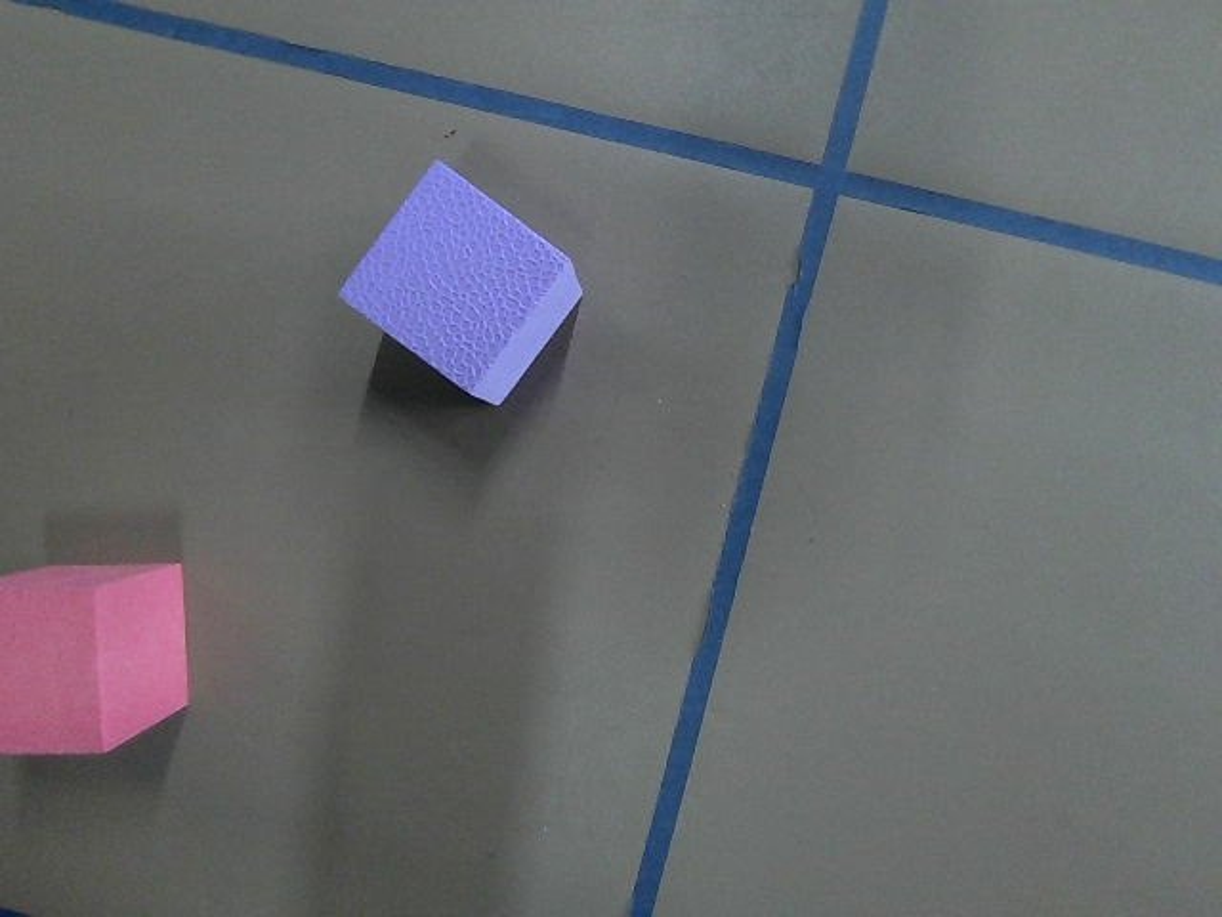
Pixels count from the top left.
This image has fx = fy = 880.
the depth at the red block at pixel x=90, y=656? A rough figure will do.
31 cm

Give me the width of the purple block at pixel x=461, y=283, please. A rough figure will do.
7 cm

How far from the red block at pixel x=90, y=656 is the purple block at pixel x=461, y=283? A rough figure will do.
19 cm

